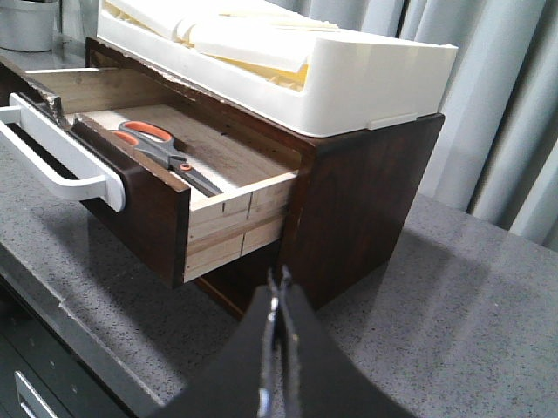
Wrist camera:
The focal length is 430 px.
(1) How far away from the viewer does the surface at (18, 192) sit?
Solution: 0.564m.
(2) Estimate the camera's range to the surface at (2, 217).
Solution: 0.511m.
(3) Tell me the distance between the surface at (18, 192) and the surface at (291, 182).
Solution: 0.416m.
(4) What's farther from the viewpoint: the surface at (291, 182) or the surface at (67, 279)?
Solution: The surface at (67, 279).
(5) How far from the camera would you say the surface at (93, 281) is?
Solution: 0.448m.
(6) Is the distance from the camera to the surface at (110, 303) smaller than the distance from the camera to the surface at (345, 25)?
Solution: Yes.
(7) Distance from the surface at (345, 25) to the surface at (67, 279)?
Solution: 0.650m.
